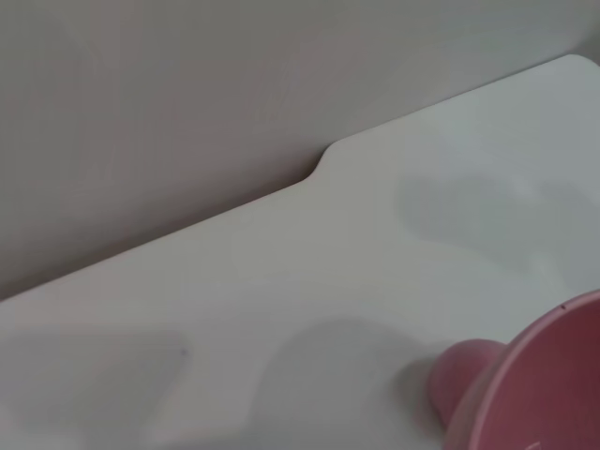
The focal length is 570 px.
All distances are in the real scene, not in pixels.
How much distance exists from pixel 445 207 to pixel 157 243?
0.762 feet

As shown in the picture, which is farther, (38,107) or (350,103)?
(350,103)

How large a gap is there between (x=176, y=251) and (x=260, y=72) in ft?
0.436

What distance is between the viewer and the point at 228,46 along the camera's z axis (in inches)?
12.70

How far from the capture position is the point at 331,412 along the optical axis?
344mm

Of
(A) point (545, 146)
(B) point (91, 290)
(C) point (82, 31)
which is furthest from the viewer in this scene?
(A) point (545, 146)

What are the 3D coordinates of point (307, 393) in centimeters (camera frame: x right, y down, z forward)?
(0.9, 10.1, 34.9)

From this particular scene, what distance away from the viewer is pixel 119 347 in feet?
1.124

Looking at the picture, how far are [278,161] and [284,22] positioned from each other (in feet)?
0.455

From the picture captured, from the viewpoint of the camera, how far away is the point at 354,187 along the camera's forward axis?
0.461m

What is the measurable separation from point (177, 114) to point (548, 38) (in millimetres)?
425

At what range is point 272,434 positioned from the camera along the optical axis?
0.329 metres

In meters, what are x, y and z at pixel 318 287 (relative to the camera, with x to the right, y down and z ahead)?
(0.017, 0.042, 0.397)

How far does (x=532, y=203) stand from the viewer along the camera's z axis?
49.3cm

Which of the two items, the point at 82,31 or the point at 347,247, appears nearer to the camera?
the point at 82,31

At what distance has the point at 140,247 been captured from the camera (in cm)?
39.0

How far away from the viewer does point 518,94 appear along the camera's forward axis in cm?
58.8

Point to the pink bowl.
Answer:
[553,383]
